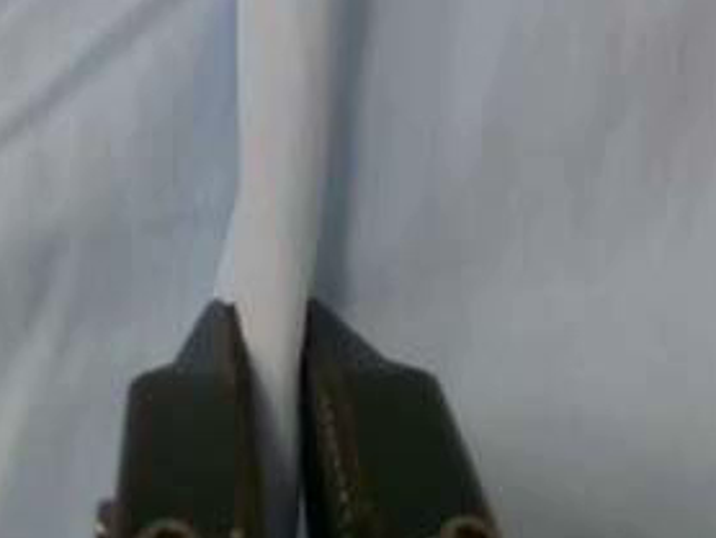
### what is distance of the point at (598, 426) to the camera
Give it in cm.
16.3 cm

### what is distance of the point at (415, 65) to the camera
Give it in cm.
17.6 cm

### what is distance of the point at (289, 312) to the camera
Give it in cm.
14.2 cm

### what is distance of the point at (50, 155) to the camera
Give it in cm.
17.6 cm

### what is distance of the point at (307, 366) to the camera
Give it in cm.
13.2 cm

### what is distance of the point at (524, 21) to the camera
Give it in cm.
17.9 cm

